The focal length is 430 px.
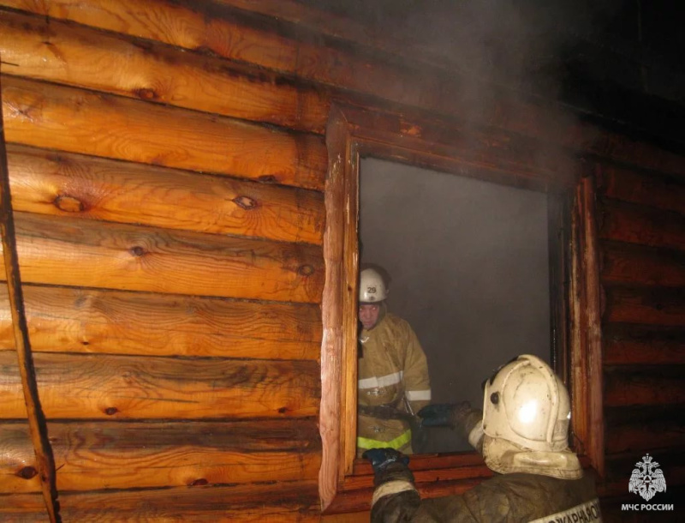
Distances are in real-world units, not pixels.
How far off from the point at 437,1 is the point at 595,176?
6.57ft

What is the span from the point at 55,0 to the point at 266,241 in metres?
1.66

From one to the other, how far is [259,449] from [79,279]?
53.6 inches

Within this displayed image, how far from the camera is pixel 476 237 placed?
25.7ft

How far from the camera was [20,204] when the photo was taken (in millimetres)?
2168

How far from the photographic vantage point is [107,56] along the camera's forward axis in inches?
91.7

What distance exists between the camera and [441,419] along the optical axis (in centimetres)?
363

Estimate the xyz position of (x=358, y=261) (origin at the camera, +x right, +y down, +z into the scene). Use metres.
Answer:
(0.10, 0.00, 2.85)

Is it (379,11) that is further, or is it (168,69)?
(379,11)

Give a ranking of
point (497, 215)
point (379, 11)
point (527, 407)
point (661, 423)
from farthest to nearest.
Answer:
1. point (497, 215)
2. point (661, 423)
3. point (379, 11)
4. point (527, 407)

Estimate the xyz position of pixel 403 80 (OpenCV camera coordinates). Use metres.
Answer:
(0.43, -1.28, 3.06)

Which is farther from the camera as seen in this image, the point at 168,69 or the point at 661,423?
the point at 661,423

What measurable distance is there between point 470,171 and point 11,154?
2908mm

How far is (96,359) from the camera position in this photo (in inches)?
89.0

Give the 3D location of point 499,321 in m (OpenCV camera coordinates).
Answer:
(2.86, 1.10, 7.88)

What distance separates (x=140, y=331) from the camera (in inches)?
91.4

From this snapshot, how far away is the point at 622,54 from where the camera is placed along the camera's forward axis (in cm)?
469

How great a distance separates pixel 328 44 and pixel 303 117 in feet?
1.75

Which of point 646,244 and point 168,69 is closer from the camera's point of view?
point 168,69

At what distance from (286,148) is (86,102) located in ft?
3.60

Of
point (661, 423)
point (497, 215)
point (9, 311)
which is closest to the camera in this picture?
point (9, 311)

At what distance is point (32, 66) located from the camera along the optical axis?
220 cm

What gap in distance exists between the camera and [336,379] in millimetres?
2678
